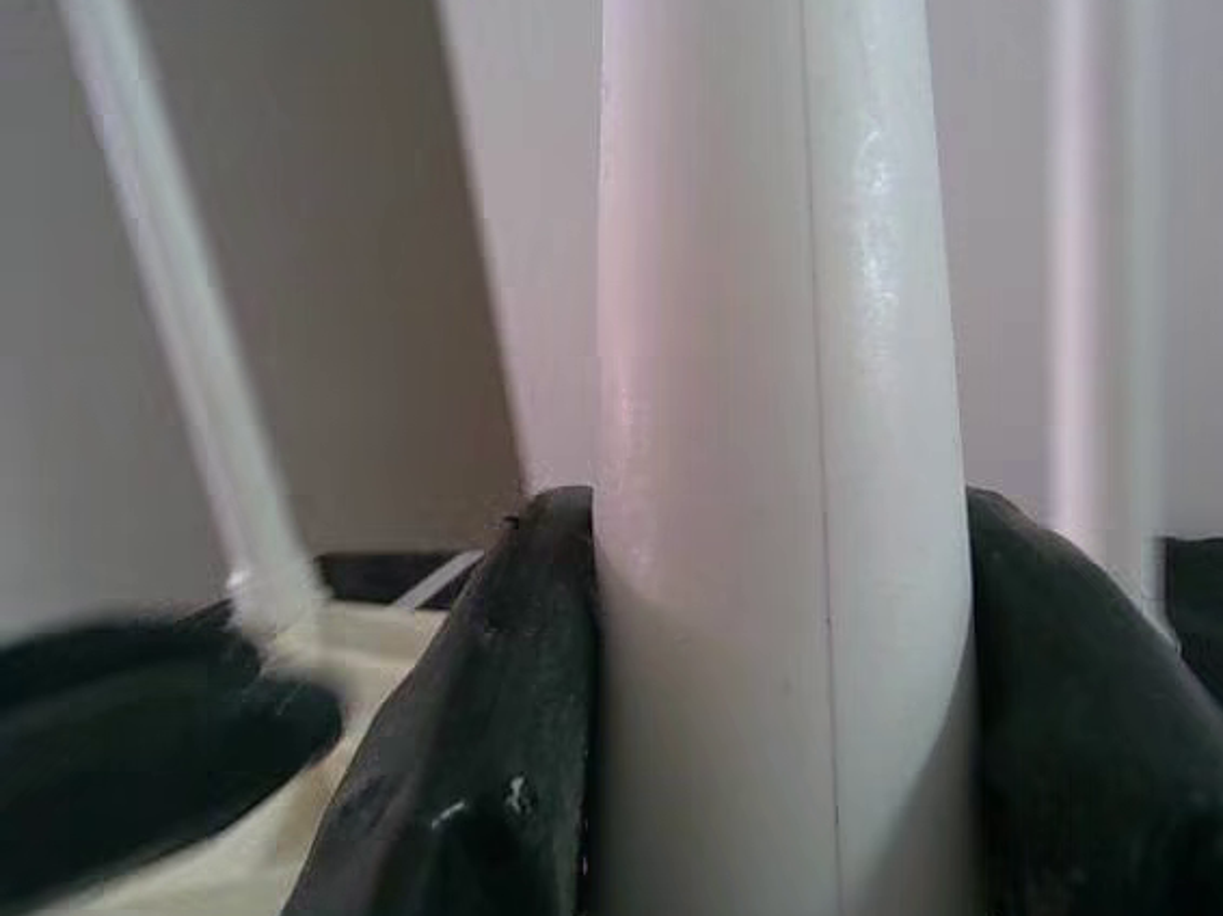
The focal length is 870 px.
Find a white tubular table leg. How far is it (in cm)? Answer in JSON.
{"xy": [785, 822], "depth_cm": 6.3}
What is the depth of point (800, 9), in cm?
6.8
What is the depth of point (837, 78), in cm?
6.9
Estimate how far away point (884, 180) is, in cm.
7.0
